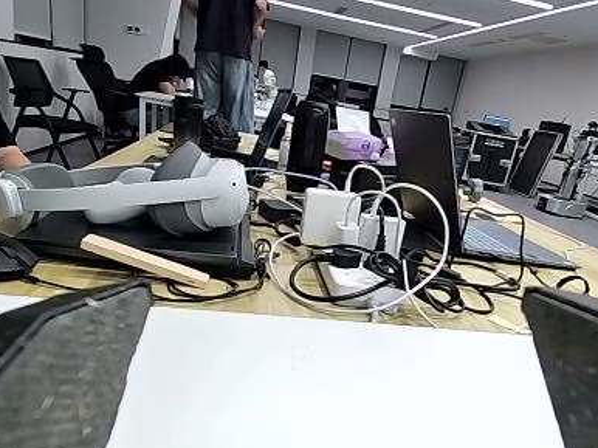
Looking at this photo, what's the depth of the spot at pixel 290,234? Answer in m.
That's 0.789 meters.

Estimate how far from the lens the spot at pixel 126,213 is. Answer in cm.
61.6 centimeters.

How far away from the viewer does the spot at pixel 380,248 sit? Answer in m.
It's about 0.616 meters away.

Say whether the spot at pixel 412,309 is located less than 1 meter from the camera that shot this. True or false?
true

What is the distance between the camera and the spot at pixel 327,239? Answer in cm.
Approximately 65.0 centimeters.

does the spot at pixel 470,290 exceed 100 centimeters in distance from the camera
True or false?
false

